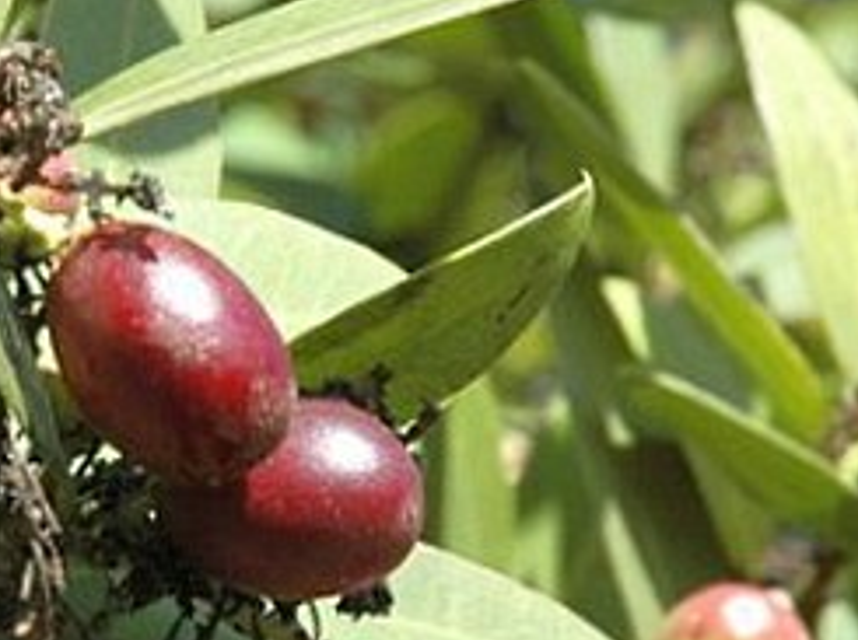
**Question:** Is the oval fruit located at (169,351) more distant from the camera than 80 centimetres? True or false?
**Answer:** false

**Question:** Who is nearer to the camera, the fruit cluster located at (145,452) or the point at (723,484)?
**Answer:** the fruit cluster located at (145,452)

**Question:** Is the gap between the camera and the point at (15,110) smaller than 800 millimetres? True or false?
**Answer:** true

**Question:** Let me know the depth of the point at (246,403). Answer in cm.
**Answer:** 38.3 centimetres

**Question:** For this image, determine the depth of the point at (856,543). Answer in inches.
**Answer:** 20.3 inches

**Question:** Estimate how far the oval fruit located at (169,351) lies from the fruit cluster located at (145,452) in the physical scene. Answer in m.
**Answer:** 0.008 metres

